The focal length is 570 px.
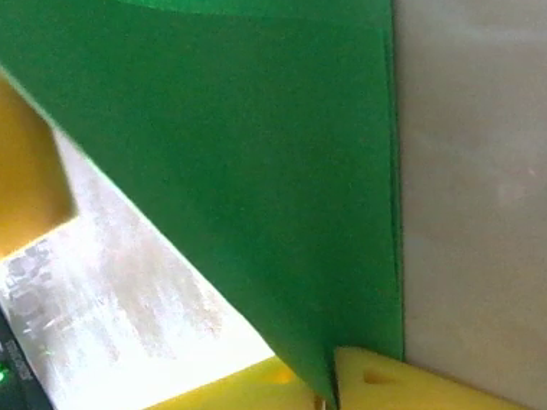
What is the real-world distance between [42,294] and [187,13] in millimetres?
280

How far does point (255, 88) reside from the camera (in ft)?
0.223

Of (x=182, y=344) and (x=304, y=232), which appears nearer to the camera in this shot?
(x=304, y=232)

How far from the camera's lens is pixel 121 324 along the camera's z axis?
0.202 m

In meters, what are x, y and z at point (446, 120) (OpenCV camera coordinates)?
(0.020, -0.010, 0.064)

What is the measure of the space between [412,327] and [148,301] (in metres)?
0.108

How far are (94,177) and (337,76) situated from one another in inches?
5.01

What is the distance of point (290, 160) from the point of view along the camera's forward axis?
0.073 metres

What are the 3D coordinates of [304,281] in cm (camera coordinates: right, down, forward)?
(0.4, 1.1, 8.1)

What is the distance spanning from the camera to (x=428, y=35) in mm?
62

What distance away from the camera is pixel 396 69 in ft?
0.221

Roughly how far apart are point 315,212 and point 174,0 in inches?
1.27

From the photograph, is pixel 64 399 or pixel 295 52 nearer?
pixel 295 52

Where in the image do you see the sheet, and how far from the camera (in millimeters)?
(216, 68), 66 millimeters

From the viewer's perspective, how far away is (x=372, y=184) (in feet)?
0.242

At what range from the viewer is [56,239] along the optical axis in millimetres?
247

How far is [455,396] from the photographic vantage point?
7.2 centimetres

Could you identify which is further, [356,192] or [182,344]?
[182,344]
